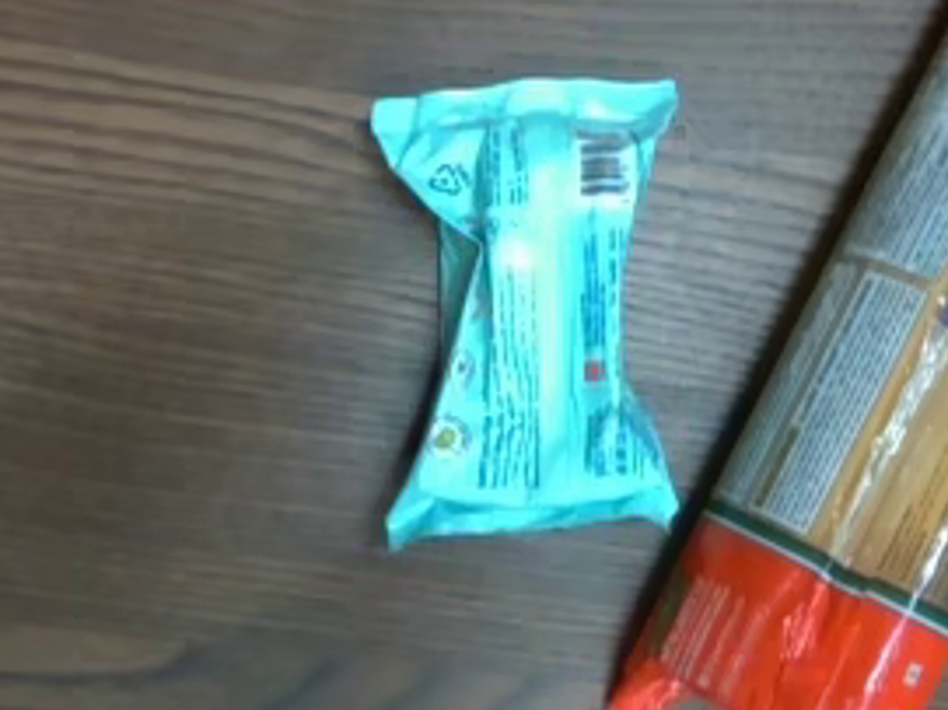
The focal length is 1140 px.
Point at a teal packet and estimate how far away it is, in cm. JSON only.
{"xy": [526, 155], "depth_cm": 30.2}
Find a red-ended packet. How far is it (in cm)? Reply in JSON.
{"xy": [813, 610], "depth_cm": 29.7}
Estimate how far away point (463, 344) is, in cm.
30.2
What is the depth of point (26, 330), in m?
0.319
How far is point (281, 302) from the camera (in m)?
0.327
